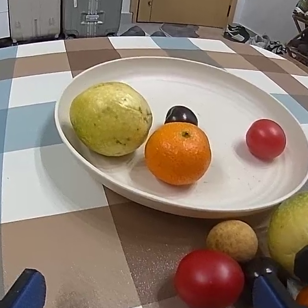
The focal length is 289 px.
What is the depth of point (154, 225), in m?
0.17
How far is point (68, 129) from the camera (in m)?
0.18
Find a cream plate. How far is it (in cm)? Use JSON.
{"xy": [250, 88], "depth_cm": 26.0}
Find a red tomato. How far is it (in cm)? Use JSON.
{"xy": [266, 138], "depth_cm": 20.0}
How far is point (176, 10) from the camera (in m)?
1.97
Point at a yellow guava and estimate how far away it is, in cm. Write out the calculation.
Position in the image: (109, 118)
Edge pixels: (77, 137), (147, 102)
Size in pixels = √((147 − 77)² + (137 − 102)²) = 78 px
Physical size ≈ 4.8 cm
Distance from the camera = focal length × physical size / size in pixels = 289 × 4.8 / 78 = 17.8 cm
